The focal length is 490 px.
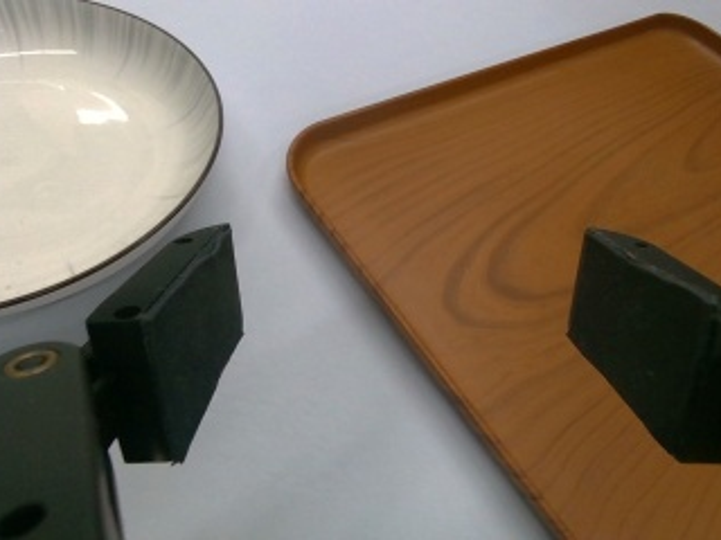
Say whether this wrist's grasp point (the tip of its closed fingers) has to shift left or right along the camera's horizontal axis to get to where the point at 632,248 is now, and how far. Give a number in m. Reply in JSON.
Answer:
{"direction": "right", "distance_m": 0.045}

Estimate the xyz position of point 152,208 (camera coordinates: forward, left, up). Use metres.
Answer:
(0.216, 0.091, 0.027)

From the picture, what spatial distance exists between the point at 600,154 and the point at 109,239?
269 mm

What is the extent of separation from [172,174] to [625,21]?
38.5cm

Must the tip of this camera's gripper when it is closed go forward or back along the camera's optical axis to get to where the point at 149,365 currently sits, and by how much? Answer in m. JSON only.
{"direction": "back", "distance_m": 0.035}

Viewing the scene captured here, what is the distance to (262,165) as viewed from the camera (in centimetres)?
24.4

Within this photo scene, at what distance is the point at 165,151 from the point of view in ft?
0.768

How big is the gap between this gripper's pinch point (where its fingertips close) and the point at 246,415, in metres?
0.102

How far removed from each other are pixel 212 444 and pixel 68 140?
0.527ft

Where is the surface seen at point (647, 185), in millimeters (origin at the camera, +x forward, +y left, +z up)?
(280, -168, 49)

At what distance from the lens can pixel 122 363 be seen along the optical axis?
0.239 feet

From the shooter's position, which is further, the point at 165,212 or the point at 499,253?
the point at 499,253

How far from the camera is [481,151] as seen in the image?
273mm

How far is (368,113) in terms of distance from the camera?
262 mm

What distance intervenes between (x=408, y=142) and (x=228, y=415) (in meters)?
0.169

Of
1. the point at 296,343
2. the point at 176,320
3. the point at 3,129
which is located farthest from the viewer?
the point at 3,129

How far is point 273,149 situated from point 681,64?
326mm

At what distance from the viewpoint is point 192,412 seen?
0.276 ft

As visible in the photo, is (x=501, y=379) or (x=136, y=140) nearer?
(x=501, y=379)

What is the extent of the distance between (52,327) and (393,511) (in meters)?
0.141

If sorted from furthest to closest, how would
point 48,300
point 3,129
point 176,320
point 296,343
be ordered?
point 3,129 > point 296,343 > point 48,300 > point 176,320

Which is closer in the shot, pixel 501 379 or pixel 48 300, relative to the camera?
pixel 48 300

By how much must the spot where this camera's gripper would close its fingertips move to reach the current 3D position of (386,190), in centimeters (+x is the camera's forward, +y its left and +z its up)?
(13.8, -0.5, 3.5)

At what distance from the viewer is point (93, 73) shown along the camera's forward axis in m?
0.250

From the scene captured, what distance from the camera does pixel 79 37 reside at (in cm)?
24.9

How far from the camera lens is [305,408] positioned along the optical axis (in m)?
0.181

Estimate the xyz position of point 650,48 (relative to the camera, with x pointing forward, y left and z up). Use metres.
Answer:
(0.369, -0.224, 0.172)
